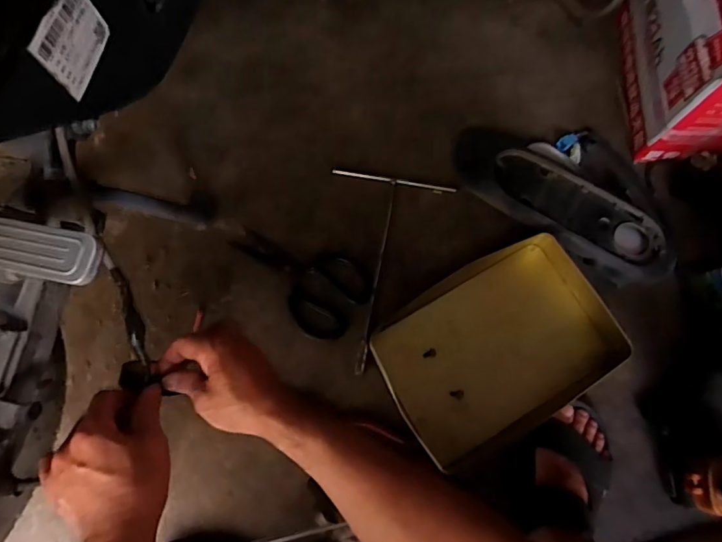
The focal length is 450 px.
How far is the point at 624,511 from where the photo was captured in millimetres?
573

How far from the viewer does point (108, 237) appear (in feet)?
2.39

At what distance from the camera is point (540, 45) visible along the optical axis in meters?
0.78

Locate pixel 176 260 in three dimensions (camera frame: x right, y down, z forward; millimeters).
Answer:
(-276, -16, 707)

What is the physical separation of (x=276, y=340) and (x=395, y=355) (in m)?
0.18

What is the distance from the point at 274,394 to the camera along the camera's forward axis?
0.41 metres

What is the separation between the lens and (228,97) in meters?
0.79

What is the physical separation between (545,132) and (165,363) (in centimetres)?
65.5

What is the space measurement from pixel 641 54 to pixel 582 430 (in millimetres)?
599

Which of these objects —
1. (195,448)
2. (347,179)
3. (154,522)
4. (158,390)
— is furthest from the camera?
(347,179)

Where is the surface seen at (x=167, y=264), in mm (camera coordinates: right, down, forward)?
(-290, -10, 708)

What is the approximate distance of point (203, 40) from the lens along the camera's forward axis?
0.82m

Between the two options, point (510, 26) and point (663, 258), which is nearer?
point (663, 258)

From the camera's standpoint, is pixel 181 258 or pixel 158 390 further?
pixel 181 258

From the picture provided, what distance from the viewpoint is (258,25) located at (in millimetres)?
818

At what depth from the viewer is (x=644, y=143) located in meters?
0.69

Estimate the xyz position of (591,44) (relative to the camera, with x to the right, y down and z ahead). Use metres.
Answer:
(0.411, -0.402, 0.777)

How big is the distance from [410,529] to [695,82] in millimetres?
639

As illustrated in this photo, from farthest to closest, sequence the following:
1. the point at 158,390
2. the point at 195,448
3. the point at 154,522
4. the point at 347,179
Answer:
the point at 347,179, the point at 195,448, the point at 158,390, the point at 154,522

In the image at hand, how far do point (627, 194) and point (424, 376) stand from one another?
1.476ft

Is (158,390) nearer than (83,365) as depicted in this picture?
Yes

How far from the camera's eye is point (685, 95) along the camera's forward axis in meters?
0.58

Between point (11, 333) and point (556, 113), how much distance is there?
80.0 centimetres
